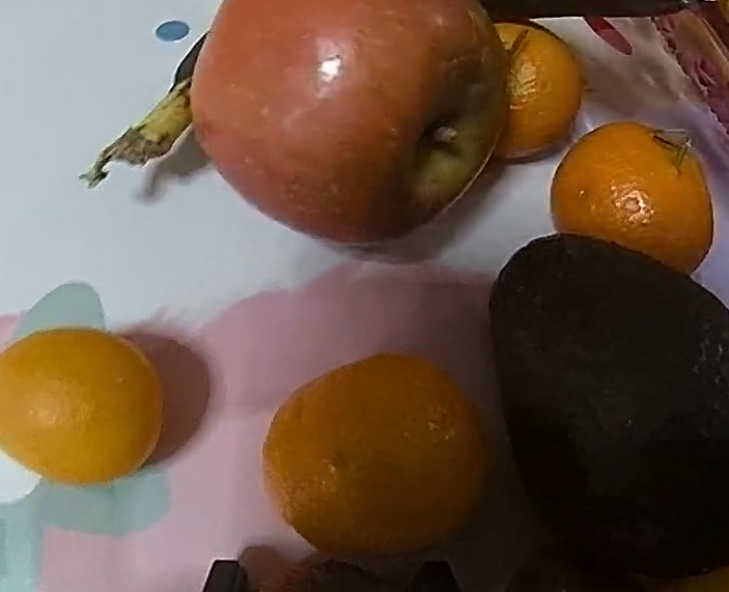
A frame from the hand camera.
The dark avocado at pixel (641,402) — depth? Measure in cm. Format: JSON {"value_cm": 10.2}
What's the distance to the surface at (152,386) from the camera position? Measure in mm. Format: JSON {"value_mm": 116}
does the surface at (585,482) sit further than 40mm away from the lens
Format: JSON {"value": true}
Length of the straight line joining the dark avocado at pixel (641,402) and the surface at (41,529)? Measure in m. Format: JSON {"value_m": 0.120}
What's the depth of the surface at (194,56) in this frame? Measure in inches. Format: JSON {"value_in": 6.1}
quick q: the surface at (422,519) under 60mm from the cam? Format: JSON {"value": false}
